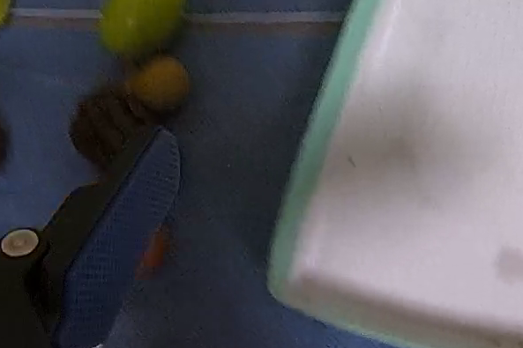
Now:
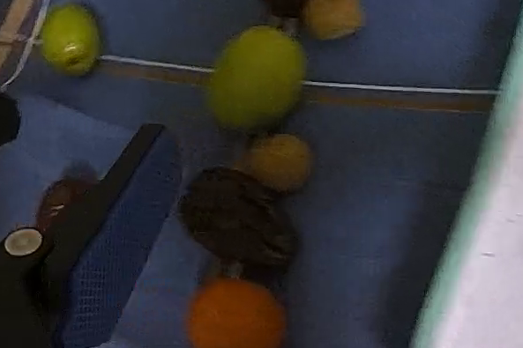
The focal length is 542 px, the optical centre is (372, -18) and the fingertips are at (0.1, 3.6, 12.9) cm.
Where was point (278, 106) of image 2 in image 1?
[160, 34]
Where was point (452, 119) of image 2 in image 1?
[315, 39]
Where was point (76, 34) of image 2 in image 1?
out of view
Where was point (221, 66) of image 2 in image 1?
[110, 2]
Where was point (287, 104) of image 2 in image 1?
[168, 33]
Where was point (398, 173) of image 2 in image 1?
[268, 89]
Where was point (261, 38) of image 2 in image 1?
out of view
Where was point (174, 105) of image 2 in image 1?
[73, 47]
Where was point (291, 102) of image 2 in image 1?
[172, 31]
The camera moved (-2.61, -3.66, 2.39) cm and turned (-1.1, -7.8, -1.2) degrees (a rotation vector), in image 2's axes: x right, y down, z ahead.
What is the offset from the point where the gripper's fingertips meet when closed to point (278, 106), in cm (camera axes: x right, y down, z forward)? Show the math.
Match in image 1: (160, 34)
Lens distortion: significant, but it mostly cancels in the depth
With the camera's turn undone = (160, 34) rotated by (1.1, 7.8, 1.2) degrees = (241, 18)
Disparity in y = 18 − 106 = -88 px
Pixels from centre = 18 − (-18) = 36 px
Depth = (focal length × move down − pixels from centre × move ahead) ÷ disparity = (542 × (-3.66) − 36 × 2.39) ÷ (-88) = (-1983.72 − 86.04) ÷ (-88) = -2069.76 ÷ (-88) = 23.5 cm
Right of the camera ≈ -4.2 cm
Down from the camera ≈ 5.5 cm
From the fingertips = (right, down, depth) − fingertips = (-4.2, 5.5, 23.5) − (0.1, 3.6, 12.9) = (-4.3, 1.9, 10.6) cm
If I closed now, would that point be between the fingertips? no
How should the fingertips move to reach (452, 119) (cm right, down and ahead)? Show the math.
Match in image 1: (315, 39)
Lens distortion: small
With the camera's turn undone = (315, 39) rotated by (1.1, 7.8, 1.2) degrees = (388, 28)
Disparity in y = 28 − 119 = -91 px
Pixels from centre = 28 − (-18) = 46 px
Depth = (focal length × move down − pixels from centre × move ahead) ÷ disparity = (542 × (-3.66) − 46 × 2.39) ÷ (-91) = (-1983.72 − 109.94) ÷ (-91) = -2093.66 ÷ (-91) = 23.0 cm
Right of the camera ≈ 3.5 cm
Down from the camera ≈ 6.0 cm
From the fingertips = (right, down, depth) − fingertips = (3.5, 6.0, 23.0) − (0.1, 3.6, 12.9) = (3.4, 2.4, 10.1) cm
If I closed now, would that point be between the fingertips? no
